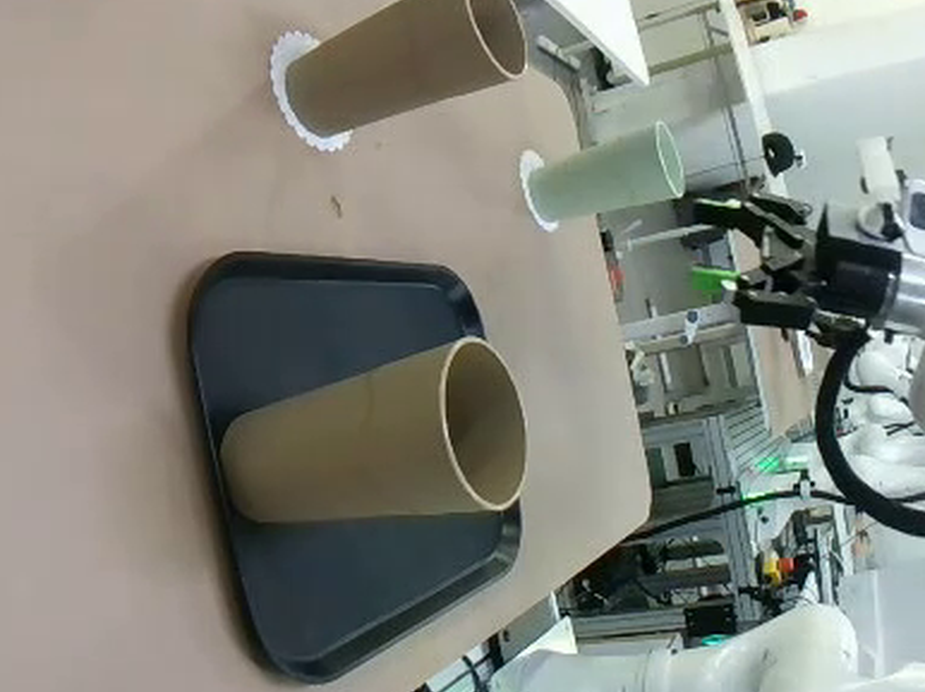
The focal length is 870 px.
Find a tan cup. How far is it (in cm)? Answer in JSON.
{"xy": [367, 436], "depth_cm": 41.3}
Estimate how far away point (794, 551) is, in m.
2.674
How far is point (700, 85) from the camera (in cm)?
349.0
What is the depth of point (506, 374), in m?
0.455
